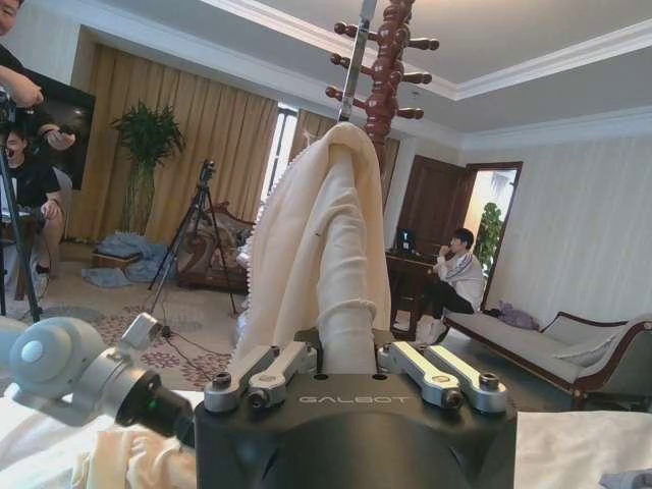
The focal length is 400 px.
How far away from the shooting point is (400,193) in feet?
16.260

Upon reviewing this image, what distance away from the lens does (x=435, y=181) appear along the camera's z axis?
497.6 centimetres

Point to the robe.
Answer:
(317, 246)

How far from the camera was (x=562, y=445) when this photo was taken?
3.170ft

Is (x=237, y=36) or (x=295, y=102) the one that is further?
(x=295, y=102)

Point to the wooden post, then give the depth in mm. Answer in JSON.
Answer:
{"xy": [392, 61], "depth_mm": 970}

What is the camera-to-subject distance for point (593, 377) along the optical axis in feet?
8.464

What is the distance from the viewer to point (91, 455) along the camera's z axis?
1.809 feet

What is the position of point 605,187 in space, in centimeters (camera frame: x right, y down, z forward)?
(246.2, -51.6, 341.3)

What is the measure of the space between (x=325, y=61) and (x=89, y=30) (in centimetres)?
219.5

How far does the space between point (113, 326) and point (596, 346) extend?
315.8 centimetres

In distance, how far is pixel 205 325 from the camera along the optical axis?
2.882 meters

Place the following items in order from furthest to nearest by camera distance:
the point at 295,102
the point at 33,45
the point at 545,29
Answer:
1. the point at 295,102
2. the point at 33,45
3. the point at 545,29

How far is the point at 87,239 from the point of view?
414.3 cm

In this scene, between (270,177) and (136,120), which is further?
(270,177)

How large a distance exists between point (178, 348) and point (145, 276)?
1.366 metres

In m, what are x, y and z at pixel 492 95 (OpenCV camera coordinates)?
(1.577, -1.404, 3.642)

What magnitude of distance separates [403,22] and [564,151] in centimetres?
364.3

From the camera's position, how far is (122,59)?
4027 mm
